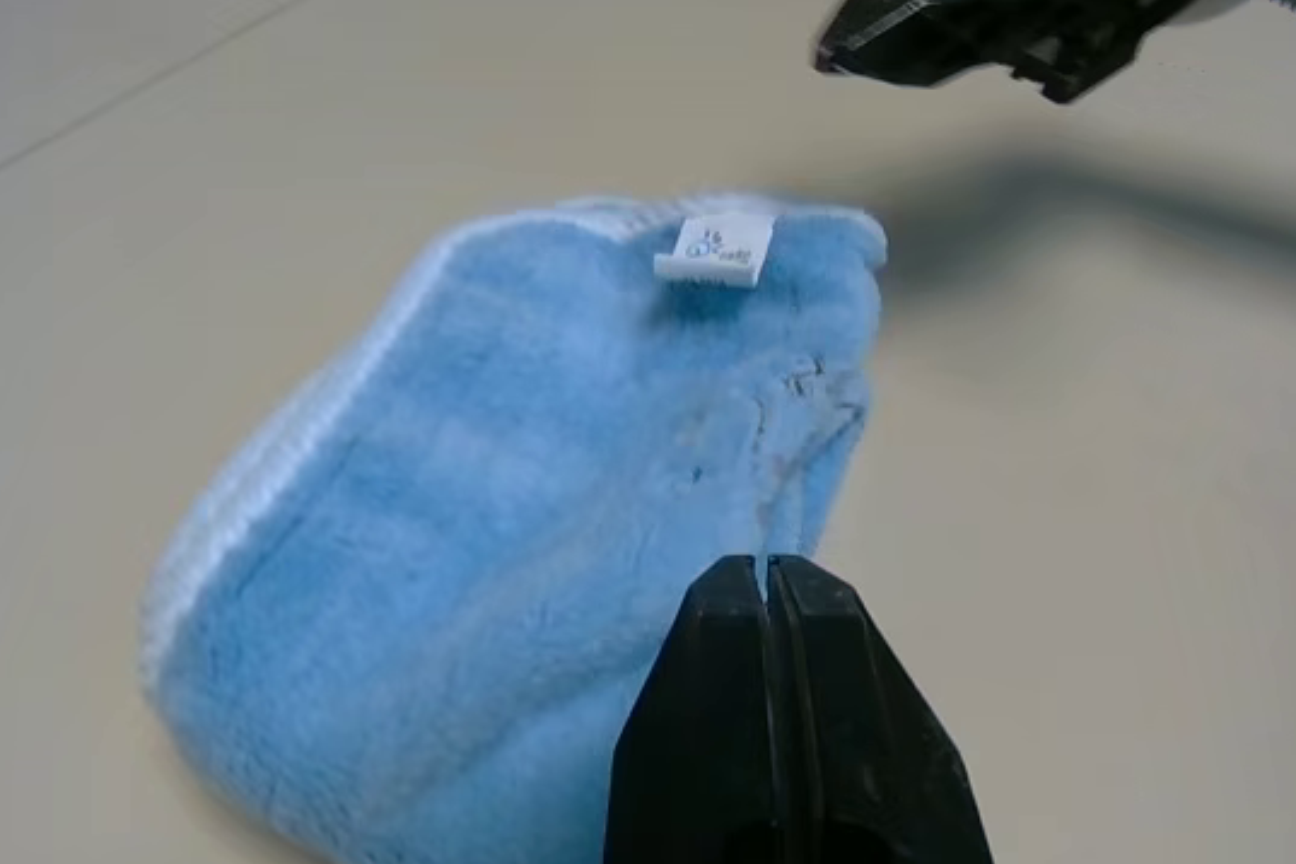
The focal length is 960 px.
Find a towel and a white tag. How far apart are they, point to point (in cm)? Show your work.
Towel: pixel (411, 606), depth ≈ 17.8 cm
White tag: pixel (722, 249), depth ≈ 23.8 cm
Gap across the image ≈ 10.2 cm
Depth gap = 23.8 - 17.8 = 6.0 cm
Distance = √(gap across the image² + depth gap²) = √(10.2² + 6.0²) = 11.8 cm
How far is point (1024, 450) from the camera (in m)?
0.243
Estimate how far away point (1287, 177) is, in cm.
33.0
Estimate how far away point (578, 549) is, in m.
0.174
